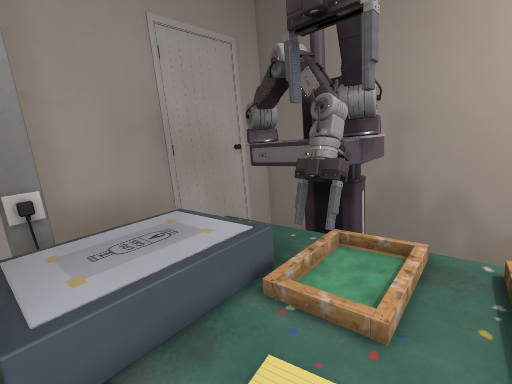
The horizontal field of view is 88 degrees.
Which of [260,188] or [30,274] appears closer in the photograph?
[30,274]

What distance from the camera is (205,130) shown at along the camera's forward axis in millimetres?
2391

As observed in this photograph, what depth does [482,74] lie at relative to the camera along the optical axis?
1733 mm

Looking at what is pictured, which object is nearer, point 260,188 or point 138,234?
point 138,234

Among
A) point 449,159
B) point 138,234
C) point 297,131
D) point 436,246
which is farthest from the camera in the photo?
point 297,131

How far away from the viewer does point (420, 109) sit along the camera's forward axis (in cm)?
199.4

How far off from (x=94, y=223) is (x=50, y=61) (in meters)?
0.997

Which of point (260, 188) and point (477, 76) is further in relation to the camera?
point (260, 188)

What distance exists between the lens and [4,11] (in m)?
1.376

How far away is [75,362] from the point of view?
309 mm

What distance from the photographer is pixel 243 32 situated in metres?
2.660

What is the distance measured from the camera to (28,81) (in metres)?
1.465

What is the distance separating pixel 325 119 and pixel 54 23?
5.951ft

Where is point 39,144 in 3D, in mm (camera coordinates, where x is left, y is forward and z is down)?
(1241, 1518, -272)

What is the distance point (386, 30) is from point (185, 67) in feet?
5.274

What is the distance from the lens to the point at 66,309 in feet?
1.078

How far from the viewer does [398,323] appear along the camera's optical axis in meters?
0.395

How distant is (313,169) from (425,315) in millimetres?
321

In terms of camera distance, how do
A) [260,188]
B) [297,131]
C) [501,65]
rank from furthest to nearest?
1. [260,188]
2. [297,131]
3. [501,65]

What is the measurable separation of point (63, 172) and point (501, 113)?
109.78 inches

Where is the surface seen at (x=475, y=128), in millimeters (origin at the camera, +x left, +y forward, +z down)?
(-1501, 1811, -434)

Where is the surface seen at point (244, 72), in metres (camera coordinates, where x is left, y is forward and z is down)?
(0.118, 2.707, -1.222)

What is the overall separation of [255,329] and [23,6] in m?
2.021
